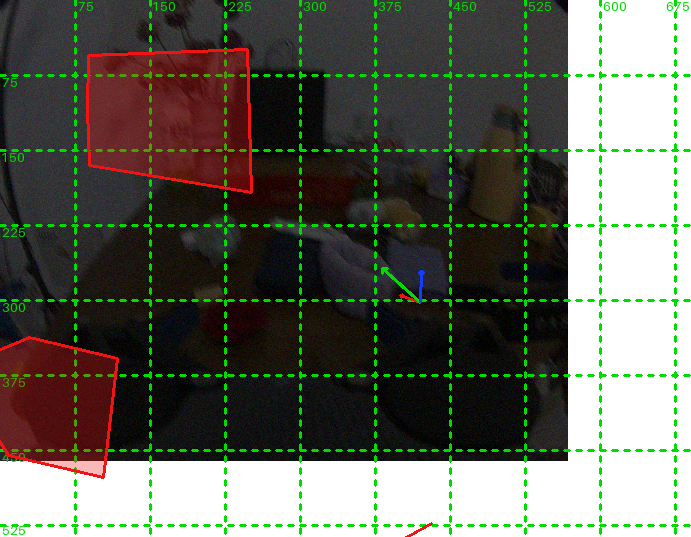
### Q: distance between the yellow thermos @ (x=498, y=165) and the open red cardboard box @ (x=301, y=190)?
51 cm

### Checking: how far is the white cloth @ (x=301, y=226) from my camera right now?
37 cm

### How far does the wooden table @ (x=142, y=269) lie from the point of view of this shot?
33 cm

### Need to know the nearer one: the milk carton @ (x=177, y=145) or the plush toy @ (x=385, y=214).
The plush toy

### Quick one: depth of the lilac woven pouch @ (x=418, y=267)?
33 cm

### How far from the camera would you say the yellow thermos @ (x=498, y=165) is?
48 cm

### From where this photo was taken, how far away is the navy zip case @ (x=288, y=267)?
30 cm

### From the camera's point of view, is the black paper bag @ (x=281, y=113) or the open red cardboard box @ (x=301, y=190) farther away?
The black paper bag

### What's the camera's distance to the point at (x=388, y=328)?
11 cm

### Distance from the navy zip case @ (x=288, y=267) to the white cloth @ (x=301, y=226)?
9 cm

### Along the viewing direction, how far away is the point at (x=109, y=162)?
76 cm

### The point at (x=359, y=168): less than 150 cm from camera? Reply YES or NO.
YES

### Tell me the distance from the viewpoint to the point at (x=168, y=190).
65 cm

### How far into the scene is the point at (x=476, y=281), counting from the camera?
31 cm

